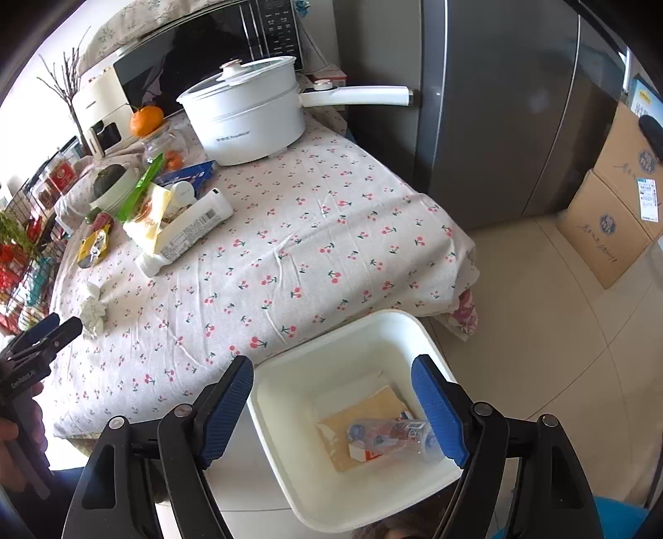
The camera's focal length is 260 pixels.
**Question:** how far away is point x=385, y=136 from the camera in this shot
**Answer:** Maybe 22.2 inches.

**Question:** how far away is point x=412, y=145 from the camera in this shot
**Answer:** Maybe 18.5 inches.

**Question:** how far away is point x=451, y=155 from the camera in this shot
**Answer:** Maybe 16.1 inches.

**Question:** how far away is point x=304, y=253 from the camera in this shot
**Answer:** Maybe 11.7 inches.

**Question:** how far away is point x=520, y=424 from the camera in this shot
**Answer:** Maybe 2.5 inches.

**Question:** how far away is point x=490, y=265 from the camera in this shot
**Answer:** Maybe 24.3 inches.

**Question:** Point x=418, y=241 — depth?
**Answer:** 11.3 inches from the camera.

